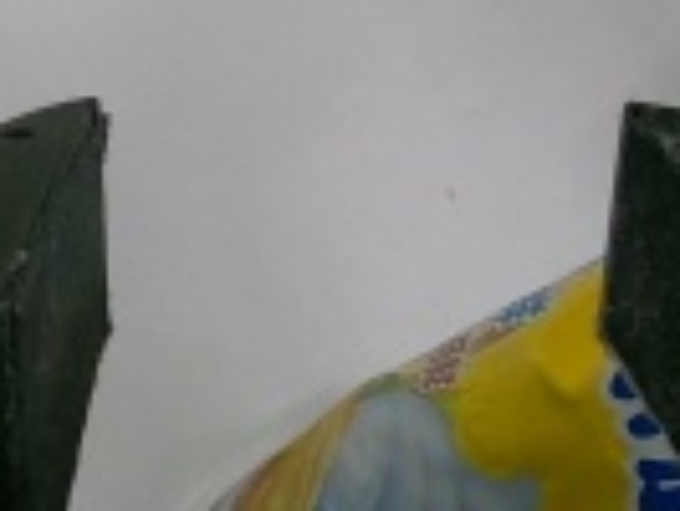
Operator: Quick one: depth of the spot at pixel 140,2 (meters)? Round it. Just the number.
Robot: 0.28
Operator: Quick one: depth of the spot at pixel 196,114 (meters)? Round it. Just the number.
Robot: 0.27
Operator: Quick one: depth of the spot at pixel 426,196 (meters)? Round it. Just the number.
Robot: 0.31
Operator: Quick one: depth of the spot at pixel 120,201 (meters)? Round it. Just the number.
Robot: 0.25
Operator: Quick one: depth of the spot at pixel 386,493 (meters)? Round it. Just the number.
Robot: 0.17
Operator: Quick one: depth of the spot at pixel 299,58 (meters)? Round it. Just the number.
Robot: 0.30
